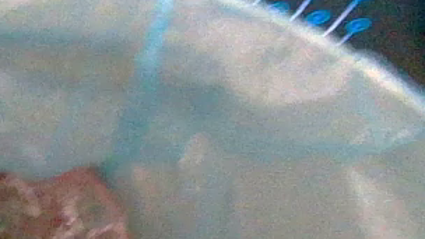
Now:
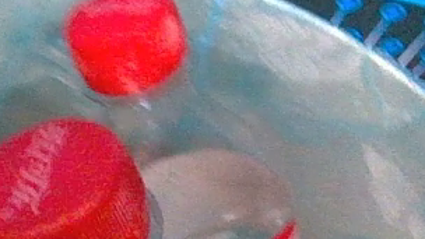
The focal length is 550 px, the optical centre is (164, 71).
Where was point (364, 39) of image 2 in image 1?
[290, 12]
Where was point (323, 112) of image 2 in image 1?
[300, 139]
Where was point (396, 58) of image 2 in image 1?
[322, 29]
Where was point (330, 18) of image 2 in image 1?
out of view
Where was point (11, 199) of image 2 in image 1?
out of view
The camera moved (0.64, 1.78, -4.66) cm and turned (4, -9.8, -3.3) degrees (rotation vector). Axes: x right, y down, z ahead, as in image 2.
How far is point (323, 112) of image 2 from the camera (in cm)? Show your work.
Same point in image 1: (300, 139)
Lens distortion: small
Corrected for the turn = (300, 139) rotated by (-4, 9.8, 3.3) degrees = (402, 195)
Parallax in y = 195 − 112 = 83 px
Pixels from centre = 195 − 71 = 124 px
Depth = (focal length × move down − pixels from centre × move ahead) / parallax = (550 × 1.78 − 124 × (-4.66)) / 83 = (979 − (-577.84)) / 83 = 1556.84 / 83 = 18.8 cm
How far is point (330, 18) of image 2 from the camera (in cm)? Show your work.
Same point in image 1: out of view, so can't triangulate
Estimated depth ≈ 44.6 cm
